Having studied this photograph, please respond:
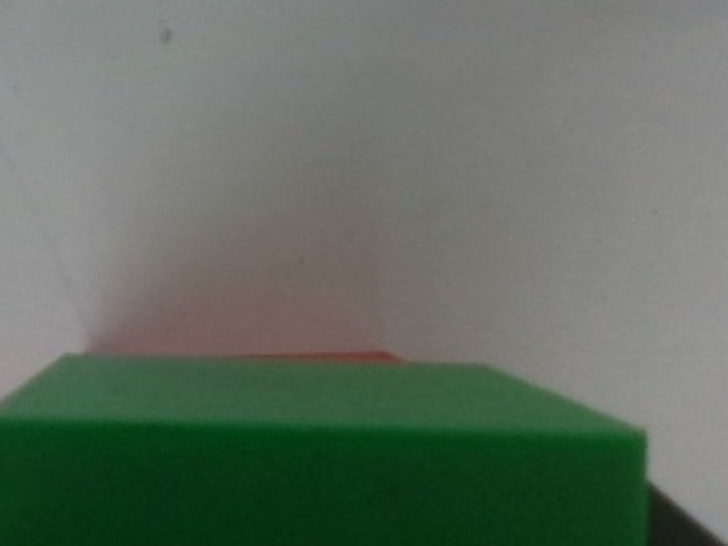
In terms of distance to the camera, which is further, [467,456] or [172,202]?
[172,202]

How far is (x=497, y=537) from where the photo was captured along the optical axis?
98 millimetres

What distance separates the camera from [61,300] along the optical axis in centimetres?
17.6

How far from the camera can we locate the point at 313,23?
0.181m

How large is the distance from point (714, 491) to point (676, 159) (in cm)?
5.5

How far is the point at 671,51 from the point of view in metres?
0.192

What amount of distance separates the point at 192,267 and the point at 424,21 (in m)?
0.054

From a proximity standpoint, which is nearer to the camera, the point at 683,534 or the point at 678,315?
the point at 683,534

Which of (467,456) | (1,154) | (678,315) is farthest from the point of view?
(678,315)

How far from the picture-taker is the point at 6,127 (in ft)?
0.566

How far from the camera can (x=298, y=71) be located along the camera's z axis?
181 mm

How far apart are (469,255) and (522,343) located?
0.055ft

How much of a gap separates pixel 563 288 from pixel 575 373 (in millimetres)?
14

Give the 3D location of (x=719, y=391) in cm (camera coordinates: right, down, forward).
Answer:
(5.7, 1.9, 19.6)

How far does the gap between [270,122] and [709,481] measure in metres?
0.093

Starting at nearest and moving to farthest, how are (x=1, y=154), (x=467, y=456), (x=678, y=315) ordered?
1. (x=467, y=456)
2. (x=1, y=154)
3. (x=678, y=315)

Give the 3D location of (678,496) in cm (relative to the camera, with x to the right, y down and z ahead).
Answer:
(5.1, 3.6, 19.6)

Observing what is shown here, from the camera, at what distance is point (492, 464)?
0.322ft

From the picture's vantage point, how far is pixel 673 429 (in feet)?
0.641

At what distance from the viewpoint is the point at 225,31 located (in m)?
0.178

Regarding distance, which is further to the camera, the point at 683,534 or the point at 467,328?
the point at 467,328

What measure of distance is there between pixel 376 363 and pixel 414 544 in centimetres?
8.0

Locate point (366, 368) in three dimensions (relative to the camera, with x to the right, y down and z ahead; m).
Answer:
(0.000, 0.014, 0.169)
